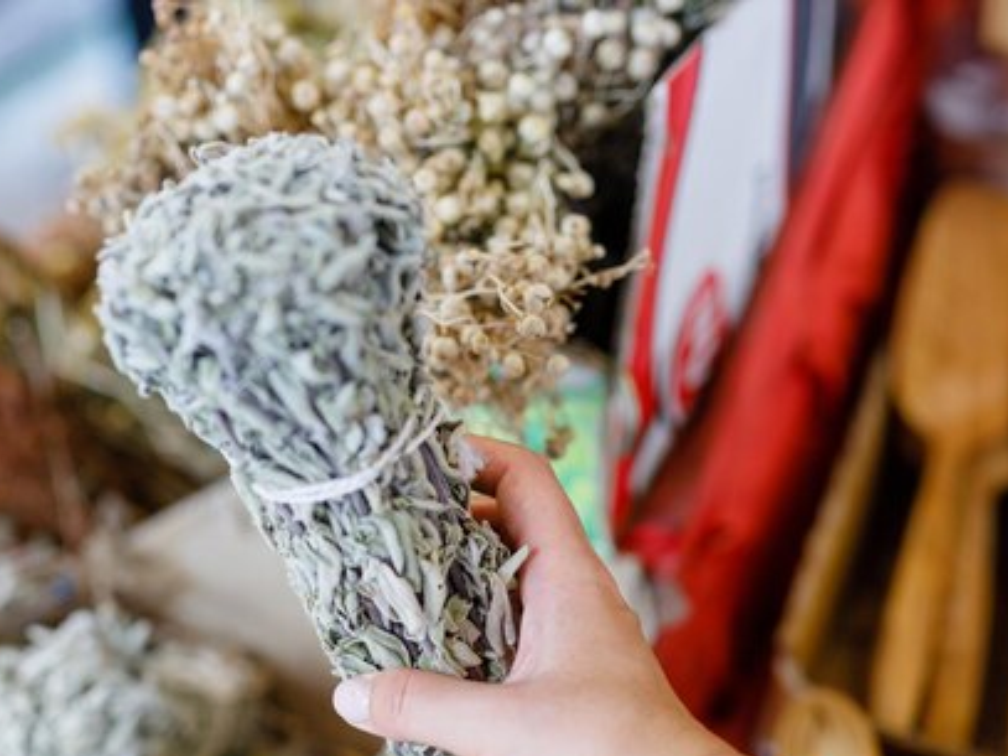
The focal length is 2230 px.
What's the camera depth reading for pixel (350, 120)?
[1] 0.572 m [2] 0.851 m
[2]
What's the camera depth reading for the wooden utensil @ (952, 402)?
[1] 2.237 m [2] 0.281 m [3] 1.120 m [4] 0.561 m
[3]
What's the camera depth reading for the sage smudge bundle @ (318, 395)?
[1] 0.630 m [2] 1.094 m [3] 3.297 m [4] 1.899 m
[1]
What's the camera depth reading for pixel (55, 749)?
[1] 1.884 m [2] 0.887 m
[2]
